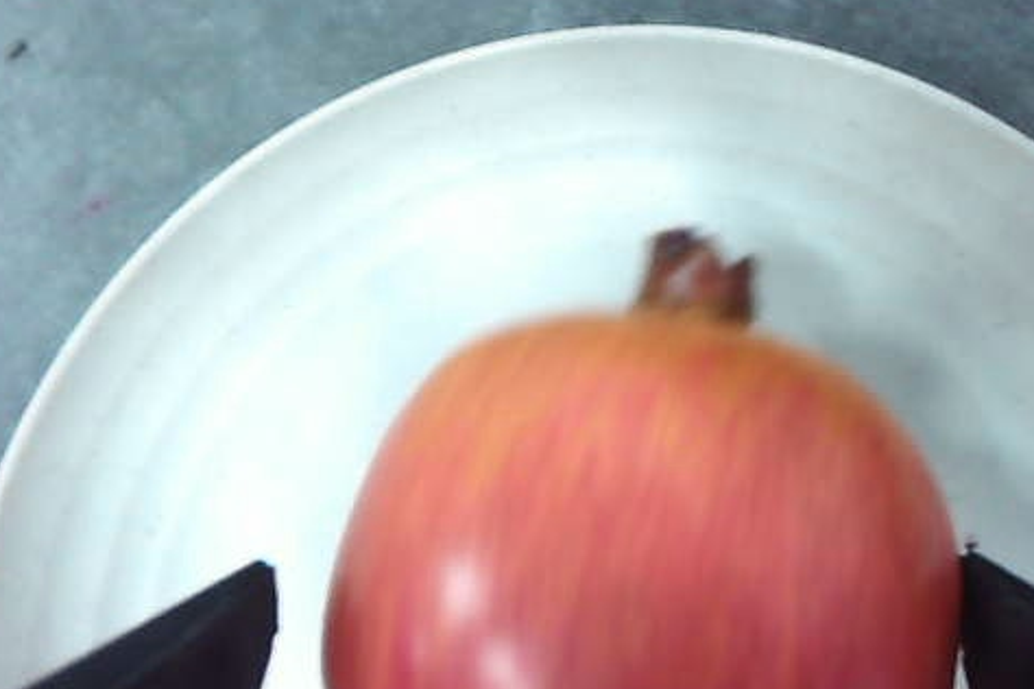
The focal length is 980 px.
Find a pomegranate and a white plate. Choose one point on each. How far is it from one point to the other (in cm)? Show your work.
Pomegranate: at (648, 585), depth ≈ 8.9 cm
White plate: at (489, 184), depth ≈ 17.1 cm
Difference in the image plane ≈ 5.6 cm
Depth difference = 17.1 - 8.9 = 8.2 cm
Straight-line distance = √(difference in the image plane² + depth difference²) = √(5.6² + 8.2²) = 9.9 cm
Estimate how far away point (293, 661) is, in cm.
11.6
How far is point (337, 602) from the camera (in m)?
0.102
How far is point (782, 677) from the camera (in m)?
0.088
